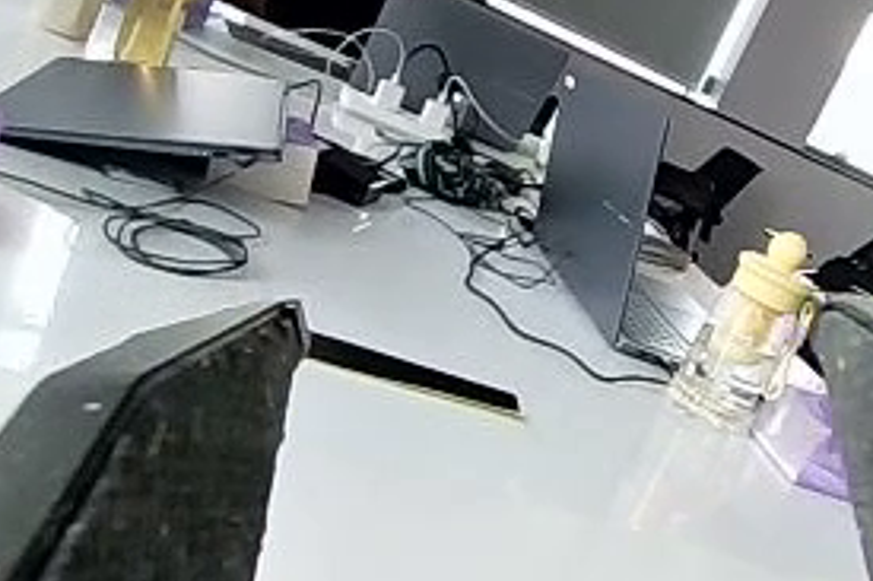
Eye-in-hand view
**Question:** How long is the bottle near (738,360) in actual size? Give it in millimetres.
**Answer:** 182 millimetres

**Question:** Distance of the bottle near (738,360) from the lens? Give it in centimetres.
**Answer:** 84.8 centimetres

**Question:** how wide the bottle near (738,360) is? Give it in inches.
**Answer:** 3.1 inches

